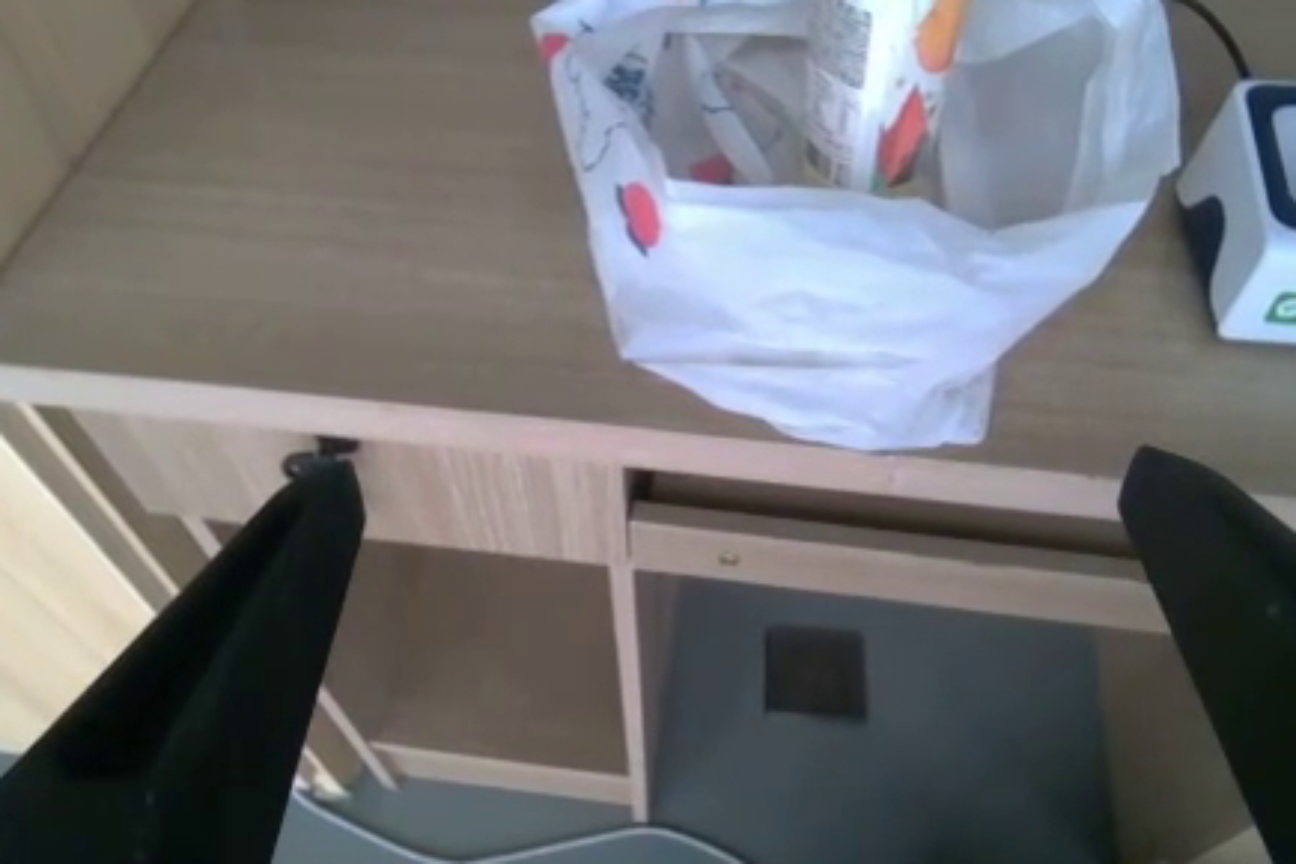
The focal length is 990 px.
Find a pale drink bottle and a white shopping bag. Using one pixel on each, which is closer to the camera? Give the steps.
Pale drink bottle: at (880, 52), depth ≈ 43.3 cm
White shopping bag: at (826, 275), depth ≈ 37.8 cm
Depths: 37.8 < 43.3
Closer to the camera: white shopping bag
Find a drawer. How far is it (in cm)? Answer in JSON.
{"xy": [886, 528], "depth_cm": 52.5}
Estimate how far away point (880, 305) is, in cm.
38.4
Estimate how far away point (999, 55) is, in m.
0.516
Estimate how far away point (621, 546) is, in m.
0.547
